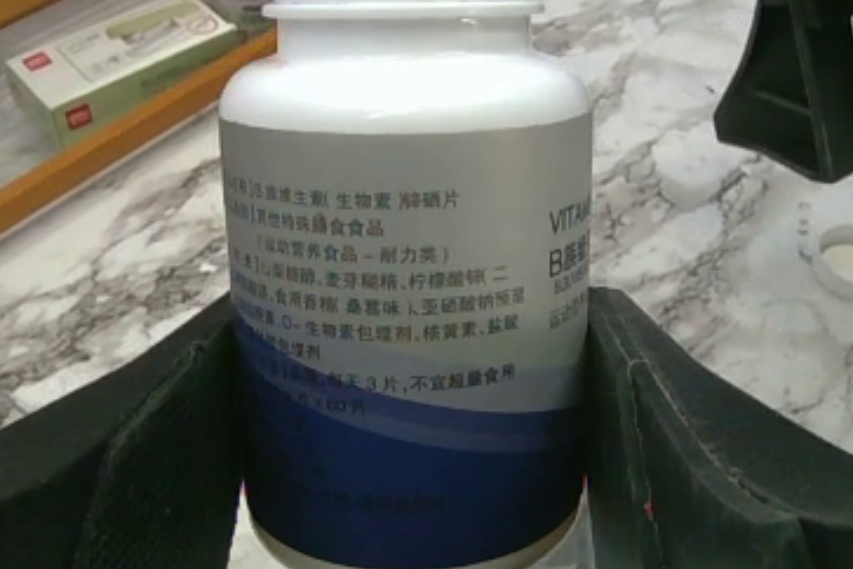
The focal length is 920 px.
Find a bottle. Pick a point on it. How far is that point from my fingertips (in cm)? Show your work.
Where the fingertips would meet: at (419, 310), depth ≈ 14.9 cm
Bottle: at (405, 154), depth ≈ 10.2 cm
Forward = object depth − fingertip depth = 10.2 − 14.9 = -4.7 cm
Right of the fingertips ≈ 0.1 cm
Down from the fingertips ≈ -2.3 cm
Straight-line distance = √(forward² + right² + down²) = √((-4.7)² + 0.1² + (-2.3)²) = 5.2 cm
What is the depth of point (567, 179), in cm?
11.3
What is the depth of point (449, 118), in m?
0.103
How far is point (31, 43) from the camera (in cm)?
56.4
